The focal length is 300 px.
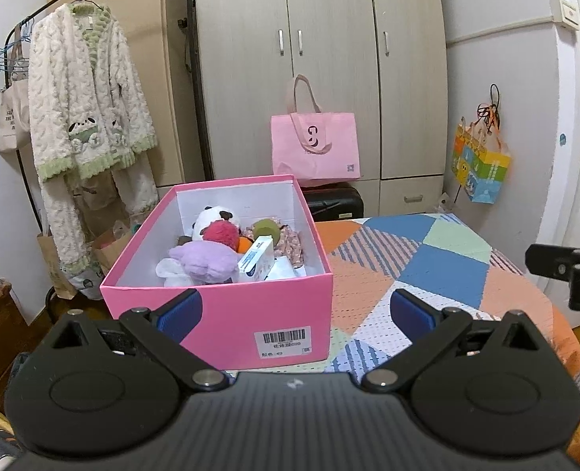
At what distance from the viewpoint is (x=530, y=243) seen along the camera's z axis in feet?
2.40

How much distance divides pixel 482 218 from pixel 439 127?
466 mm

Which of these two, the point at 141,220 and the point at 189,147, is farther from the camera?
the point at 189,147

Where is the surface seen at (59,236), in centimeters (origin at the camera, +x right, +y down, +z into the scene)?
(-76.9, 1.2, 76.9)

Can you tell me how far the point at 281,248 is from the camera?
0.44 metres

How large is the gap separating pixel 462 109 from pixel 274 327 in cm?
126.6

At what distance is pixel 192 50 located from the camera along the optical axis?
104.6 centimetres

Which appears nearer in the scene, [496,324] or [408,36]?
[496,324]

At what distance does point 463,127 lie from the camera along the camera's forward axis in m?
0.93

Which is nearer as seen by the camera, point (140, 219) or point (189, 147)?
point (140, 219)

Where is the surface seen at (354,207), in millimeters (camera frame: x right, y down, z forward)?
(233, -102, 1051)

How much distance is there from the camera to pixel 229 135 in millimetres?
1108

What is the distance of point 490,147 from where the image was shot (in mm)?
820

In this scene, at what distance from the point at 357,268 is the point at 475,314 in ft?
0.61

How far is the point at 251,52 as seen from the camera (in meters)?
0.97

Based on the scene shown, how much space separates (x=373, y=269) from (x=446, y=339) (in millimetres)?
361

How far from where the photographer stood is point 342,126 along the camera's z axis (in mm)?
1042
